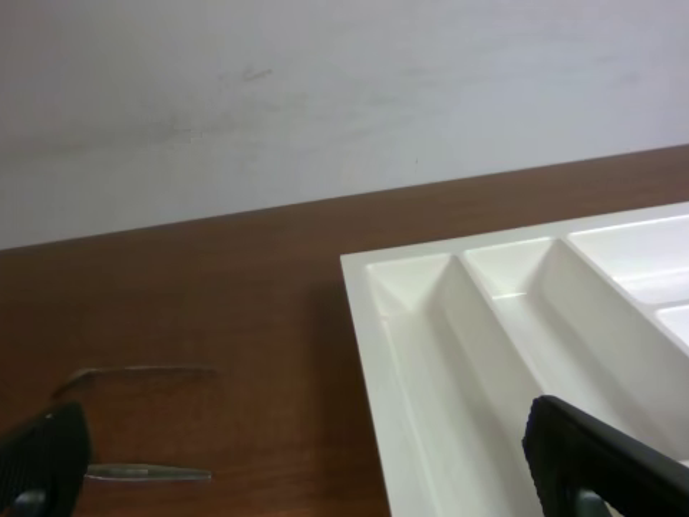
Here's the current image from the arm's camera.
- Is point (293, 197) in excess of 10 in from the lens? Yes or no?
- yes
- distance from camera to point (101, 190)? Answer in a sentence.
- The estimated depth of point (101, 190) from the camera is 0.588 m.
